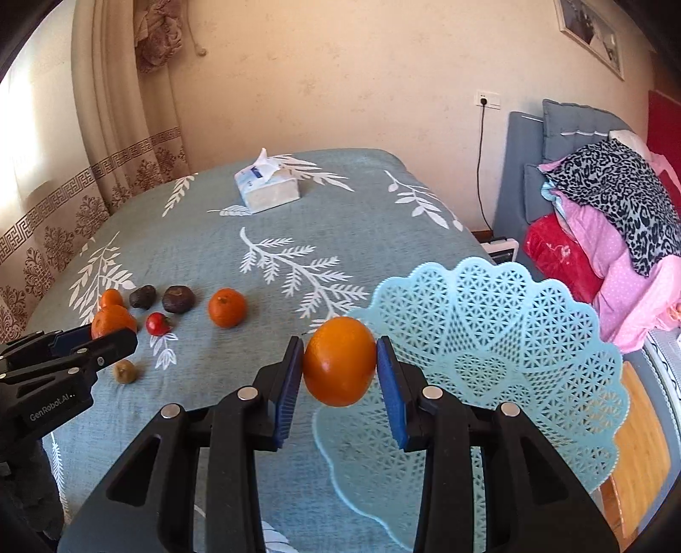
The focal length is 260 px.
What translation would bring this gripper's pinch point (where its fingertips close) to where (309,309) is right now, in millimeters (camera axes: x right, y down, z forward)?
(-29, -6, 129)

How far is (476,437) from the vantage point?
0.200 ft

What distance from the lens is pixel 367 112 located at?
1027 mm

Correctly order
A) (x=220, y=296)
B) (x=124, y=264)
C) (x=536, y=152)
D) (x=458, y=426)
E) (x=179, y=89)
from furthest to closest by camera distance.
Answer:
1. (x=536, y=152)
2. (x=179, y=89)
3. (x=124, y=264)
4. (x=220, y=296)
5. (x=458, y=426)

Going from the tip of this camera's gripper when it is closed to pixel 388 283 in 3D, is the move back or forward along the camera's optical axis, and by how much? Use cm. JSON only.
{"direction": "forward", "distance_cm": 7.2}

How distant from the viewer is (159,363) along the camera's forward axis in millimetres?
215

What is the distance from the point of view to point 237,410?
0.067 m

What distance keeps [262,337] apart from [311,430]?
0.334 ft

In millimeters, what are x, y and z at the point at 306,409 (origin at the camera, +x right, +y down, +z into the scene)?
(-24, 99, 181)

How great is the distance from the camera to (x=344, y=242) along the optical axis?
13.29 inches

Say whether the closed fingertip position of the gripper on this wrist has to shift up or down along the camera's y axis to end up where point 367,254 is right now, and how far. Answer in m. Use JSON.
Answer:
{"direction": "up", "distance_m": 0.067}

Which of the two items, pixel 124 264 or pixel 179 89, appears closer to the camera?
pixel 124 264

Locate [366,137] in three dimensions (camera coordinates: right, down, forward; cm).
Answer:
(13.8, -67.3, 110.6)

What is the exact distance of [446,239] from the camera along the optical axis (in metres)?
0.312

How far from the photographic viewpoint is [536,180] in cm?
100.7

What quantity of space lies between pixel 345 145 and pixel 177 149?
80.5cm

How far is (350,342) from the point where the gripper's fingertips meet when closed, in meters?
0.016

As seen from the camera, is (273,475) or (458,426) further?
(273,475)

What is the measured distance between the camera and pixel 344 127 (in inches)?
41.94

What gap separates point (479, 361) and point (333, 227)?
258 mm

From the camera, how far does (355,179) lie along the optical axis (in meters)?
0.486

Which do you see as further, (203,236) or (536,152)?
(536,152)

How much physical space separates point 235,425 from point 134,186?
1018 mm

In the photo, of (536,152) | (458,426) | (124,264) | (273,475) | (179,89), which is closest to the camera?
(458,426)

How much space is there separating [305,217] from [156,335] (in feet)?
0.877

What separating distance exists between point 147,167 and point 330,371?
99.6 centimetres

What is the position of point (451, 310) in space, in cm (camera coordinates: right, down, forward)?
(9.8, 2.7, 20.9)
